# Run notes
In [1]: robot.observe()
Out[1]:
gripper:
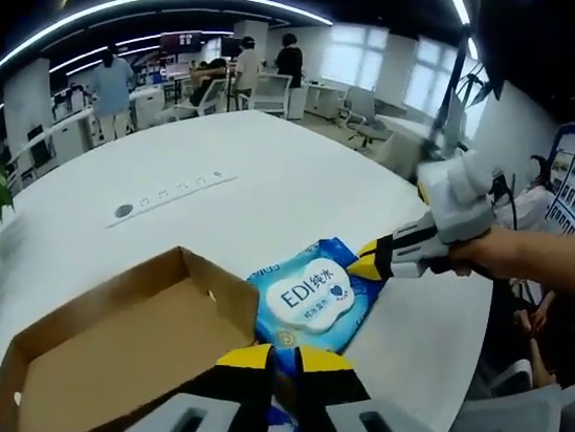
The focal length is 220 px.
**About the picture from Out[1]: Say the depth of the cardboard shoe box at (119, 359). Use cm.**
approx. 11.2 cm

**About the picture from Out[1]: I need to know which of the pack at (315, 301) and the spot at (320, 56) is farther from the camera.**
the spot at (320, 56)

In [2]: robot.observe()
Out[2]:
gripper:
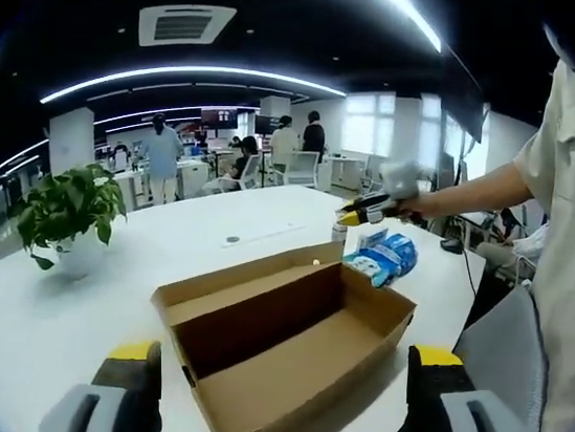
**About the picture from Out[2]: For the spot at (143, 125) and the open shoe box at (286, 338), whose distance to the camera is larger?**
the spot at (143, 125)

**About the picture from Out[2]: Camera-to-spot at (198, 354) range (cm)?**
approx. 22.9 cm

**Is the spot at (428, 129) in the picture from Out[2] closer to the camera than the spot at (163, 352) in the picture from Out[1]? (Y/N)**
N

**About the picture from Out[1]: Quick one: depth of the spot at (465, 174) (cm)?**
approx. 13.6 cm

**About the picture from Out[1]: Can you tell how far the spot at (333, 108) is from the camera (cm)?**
approx. 403.2 cm

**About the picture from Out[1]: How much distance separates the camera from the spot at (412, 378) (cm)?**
approx. 17.8 cm

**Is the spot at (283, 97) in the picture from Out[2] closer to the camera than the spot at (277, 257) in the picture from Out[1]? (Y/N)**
N

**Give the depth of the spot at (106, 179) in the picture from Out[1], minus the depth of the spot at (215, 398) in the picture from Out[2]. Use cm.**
22.8 cm

